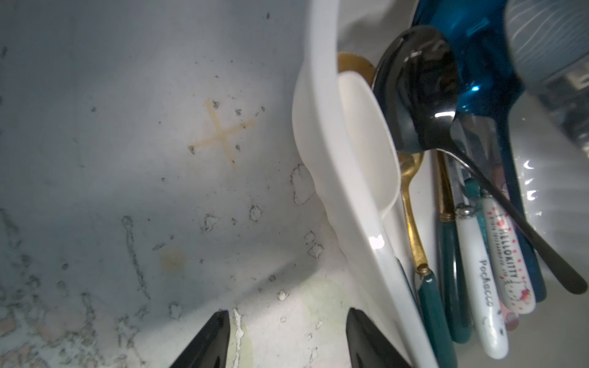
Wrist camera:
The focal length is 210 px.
- So how far away from us is the spot at pixel (237, 204) in this picture? Give it in metres.
- Around 0.104 metres.
- Depth estimate for the spot at pixel (100, 63), please. Give it in metres.
- Around 0.085 metres.
- From where this photo was taken, how far away is the spot at pixel (78, 247)? Give it in metres.
- Around 0.093 metres.
- How much distance separates the camera from the spot at pixel (198, 183)? Give it in metres.
- Around 0.099 metres.
- Depth of the spot at pixel (168, 32) from the viewer? Give it in metres.
- Around 0.087 metres.
- how far away is the spot at pixel (270, 173) from the camera in this shot
Give it in metres.
- Around 0.105 metres.
- Find the depth of the spot at pixel (299, 227). Give it in metres.
- Around 0.112 metres.
